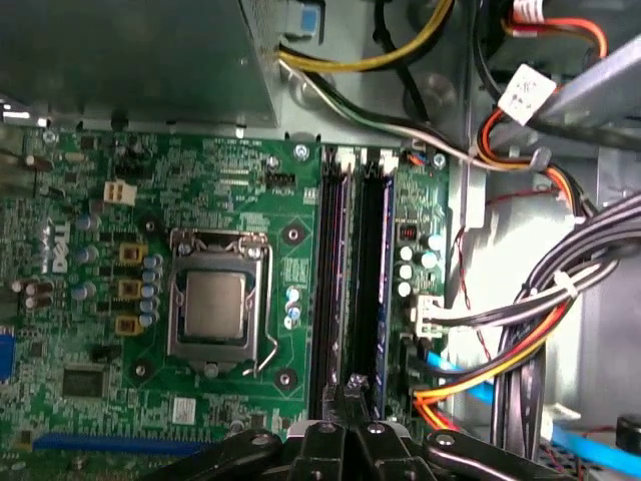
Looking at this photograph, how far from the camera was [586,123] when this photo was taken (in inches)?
5.70

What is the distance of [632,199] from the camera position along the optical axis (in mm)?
148

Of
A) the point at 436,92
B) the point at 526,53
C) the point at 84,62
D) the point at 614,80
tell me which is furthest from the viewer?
the point at 436,92

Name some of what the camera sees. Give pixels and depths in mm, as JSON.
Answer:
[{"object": "small capacitors", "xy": [405, 272], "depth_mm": 196}, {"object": "motherboard", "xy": [101, 200], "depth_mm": 204}]

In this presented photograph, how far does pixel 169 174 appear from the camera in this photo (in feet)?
0.68

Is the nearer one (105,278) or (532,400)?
(532,400)

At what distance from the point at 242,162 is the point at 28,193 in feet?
0.38

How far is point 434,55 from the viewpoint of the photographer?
22.1 centimetres

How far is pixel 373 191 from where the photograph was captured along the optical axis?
19.8 centimetres

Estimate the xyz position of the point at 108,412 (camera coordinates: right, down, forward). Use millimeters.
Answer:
(-109, 86, 204)

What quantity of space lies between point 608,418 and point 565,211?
12.0cm

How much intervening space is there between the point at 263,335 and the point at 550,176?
15.9 cm

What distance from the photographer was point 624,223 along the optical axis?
148 mm

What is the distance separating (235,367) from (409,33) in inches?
8.10

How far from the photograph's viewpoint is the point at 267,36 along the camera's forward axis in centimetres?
16.0

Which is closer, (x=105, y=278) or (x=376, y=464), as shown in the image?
(x=376, y=464)

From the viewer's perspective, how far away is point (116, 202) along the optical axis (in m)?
0.20

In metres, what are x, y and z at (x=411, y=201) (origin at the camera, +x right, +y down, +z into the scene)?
(0.048, -0.023, 0.209)
